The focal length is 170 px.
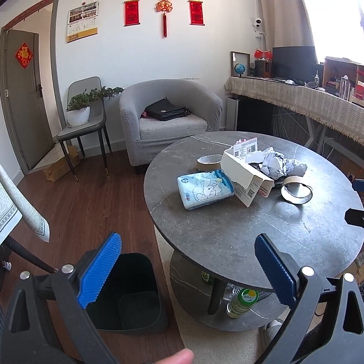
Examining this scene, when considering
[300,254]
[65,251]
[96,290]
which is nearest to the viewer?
[96,290]

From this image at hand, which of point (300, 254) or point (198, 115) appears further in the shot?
point (198, 115)

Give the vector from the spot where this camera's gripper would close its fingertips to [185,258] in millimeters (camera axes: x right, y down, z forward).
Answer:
(1, 52, 58)

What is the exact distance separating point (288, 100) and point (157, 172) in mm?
1096

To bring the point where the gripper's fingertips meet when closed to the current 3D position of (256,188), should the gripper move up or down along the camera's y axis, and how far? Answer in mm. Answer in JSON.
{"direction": "up", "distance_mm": 28}

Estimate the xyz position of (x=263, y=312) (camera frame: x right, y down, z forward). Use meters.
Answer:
(0.248, 0.400, 0.370)

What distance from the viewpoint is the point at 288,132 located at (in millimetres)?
1465

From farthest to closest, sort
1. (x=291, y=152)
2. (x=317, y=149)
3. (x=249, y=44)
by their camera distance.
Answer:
1. (x=249, y=44)
2. (x=317, y=149)
3. (x=291, y=152)

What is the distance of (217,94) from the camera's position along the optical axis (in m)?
1.632

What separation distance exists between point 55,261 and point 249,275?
0.966 meters

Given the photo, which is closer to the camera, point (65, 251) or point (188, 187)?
point (188, 187)

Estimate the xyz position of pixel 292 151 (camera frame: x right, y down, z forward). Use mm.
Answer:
(305, -88, 402)

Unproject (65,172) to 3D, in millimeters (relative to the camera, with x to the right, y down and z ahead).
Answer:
(-1139, -95, 1405)

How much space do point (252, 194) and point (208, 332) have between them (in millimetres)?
553

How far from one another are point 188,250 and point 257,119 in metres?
1.742

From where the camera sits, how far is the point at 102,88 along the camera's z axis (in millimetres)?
1189

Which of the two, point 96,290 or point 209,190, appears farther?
point 209,190

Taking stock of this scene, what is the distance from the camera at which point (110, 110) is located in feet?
4.755

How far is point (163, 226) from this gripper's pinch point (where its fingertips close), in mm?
98

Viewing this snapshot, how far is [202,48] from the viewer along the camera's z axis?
4.317 feet

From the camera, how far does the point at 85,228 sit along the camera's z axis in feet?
2.846

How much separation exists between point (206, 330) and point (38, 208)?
1.395m

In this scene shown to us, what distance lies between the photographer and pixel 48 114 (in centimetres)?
194.6

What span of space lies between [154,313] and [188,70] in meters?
1.847

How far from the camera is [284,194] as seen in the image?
247mm

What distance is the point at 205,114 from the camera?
1.179 m

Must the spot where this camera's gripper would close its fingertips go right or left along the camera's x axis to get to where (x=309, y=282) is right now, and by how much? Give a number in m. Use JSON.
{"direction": "right", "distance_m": 0.056}
